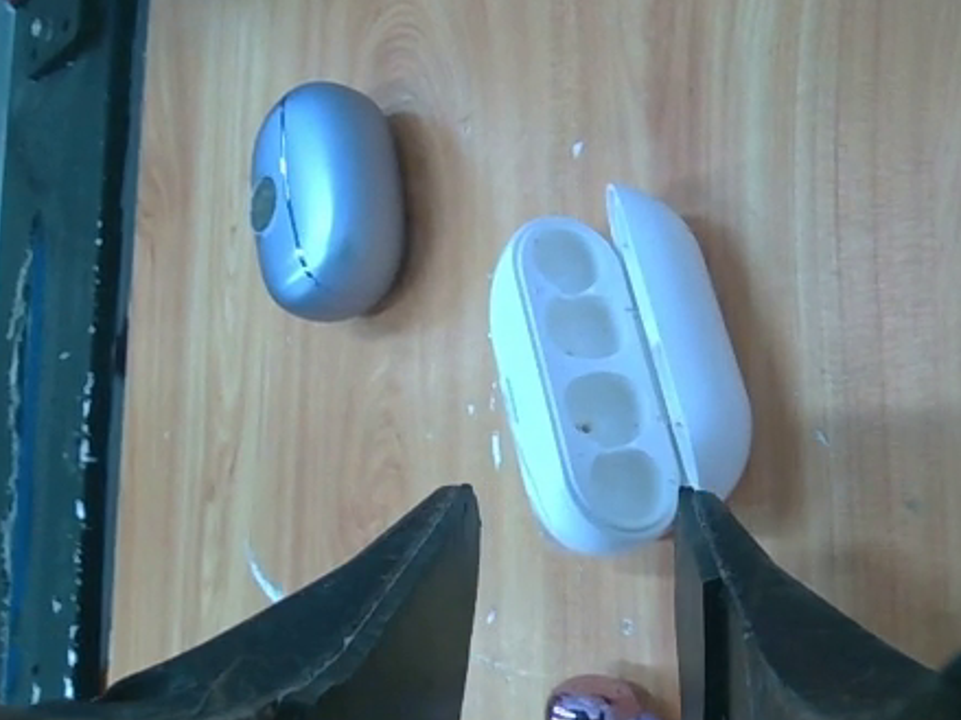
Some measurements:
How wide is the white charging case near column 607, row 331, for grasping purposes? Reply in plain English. The white charging case near column 607, row 331 is roughly 42 millimeters across.
